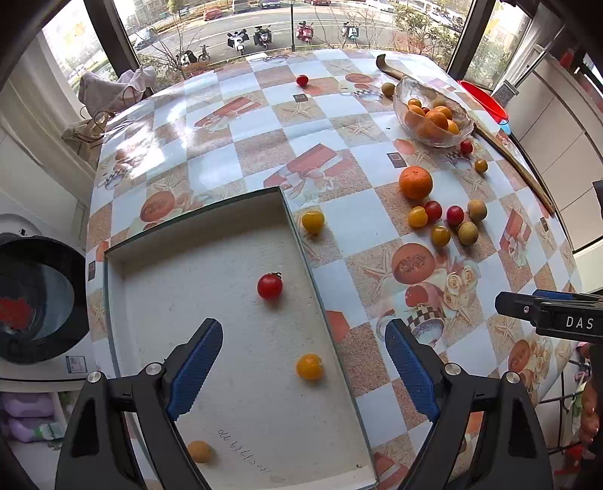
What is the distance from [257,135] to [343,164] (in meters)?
0.119

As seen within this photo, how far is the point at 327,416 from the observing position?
0.169m

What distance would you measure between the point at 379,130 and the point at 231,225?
0.232 metres

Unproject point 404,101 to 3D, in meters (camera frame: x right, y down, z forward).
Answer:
(0.158, -0.246, 0.279)

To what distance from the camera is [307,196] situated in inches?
9.41

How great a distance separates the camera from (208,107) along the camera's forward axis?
0.295 metres

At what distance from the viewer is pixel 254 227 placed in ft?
0.738

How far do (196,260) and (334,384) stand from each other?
0.573 feet

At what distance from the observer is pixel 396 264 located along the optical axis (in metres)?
0.216

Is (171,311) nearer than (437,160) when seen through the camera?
Yes

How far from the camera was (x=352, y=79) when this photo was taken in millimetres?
317

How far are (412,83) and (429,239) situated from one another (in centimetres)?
25.2

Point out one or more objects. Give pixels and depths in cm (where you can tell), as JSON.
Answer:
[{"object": "tan longan", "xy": [200, 451]}, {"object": "shallow white box", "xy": [181, 264], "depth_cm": 21.3}, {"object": "lone red tomato", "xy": [302, 80], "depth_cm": 29.8}, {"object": "washing machine", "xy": [34, 297]}, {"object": "yellow tomato", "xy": [312, 221], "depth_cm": 21.1}, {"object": "red cherry tomato", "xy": [270, 286], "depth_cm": 18.9}]

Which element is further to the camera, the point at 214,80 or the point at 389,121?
the point at 214,80

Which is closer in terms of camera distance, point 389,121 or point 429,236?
point 429,236

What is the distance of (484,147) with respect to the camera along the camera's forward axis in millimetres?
276

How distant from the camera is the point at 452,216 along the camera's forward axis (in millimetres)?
216

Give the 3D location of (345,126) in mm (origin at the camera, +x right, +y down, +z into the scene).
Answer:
(56, -177, 274)
